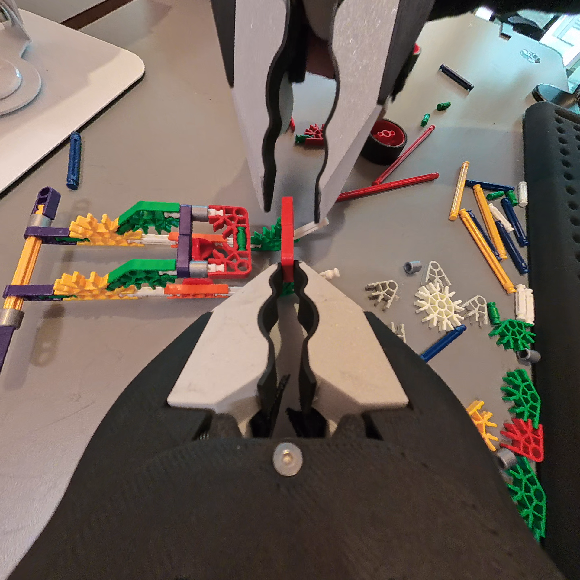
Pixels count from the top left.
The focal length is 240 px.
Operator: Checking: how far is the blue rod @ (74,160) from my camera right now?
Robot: 18.3 cm.
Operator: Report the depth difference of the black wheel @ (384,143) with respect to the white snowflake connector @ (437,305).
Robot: 5.5 cm.
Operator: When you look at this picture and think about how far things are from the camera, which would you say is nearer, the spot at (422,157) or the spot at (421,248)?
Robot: The spot at (421,248).
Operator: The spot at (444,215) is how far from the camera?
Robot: 23.0 cm.
